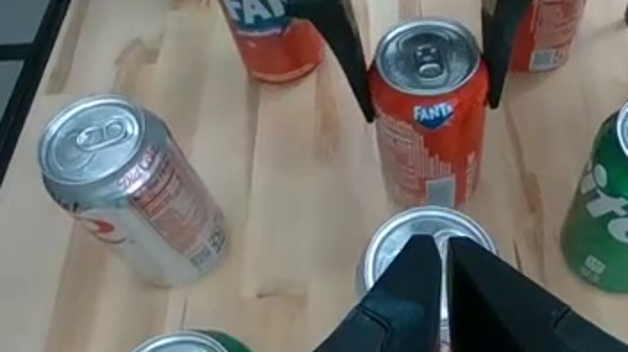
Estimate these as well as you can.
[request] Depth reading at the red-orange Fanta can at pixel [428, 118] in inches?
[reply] Maybe 11.4 in.
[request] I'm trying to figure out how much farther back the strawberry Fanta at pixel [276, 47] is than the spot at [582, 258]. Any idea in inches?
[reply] The strawberry Fanta at pixel [276, 47] is 4.3 in farther back.
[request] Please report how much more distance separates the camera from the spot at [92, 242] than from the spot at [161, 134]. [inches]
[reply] That's about 4.1 in.
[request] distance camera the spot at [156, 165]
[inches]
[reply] 12.2 in, roughly.
